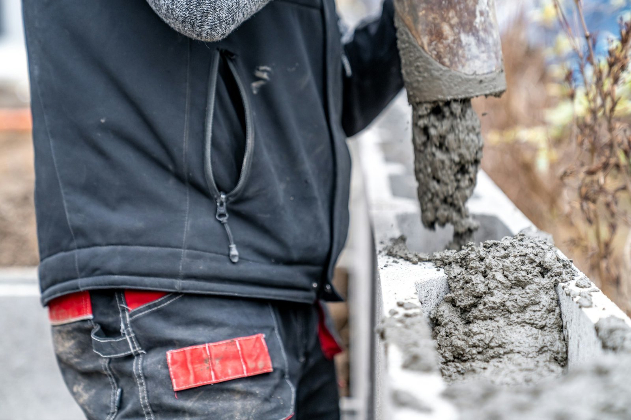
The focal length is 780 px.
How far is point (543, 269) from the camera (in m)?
0.97
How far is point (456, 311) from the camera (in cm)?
100.0
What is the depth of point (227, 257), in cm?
107.6
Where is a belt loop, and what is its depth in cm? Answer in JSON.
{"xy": [118, 341], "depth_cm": 104.2}
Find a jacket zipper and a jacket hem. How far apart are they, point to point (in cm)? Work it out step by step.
Jacket zipper: pixel (208, 148), depth ≈ 105.3 cm
Jacket hem: pixel (178, 288), depth ≈ 104.2 cm
Difference across the image ≈ 19.2 cm
Depth difference = 105.3 - 104.2 = 1.1 cm
Total distance = √(difference across the image² + depth difference²) = √(19.2² + 1.1²) = 19.2 cm
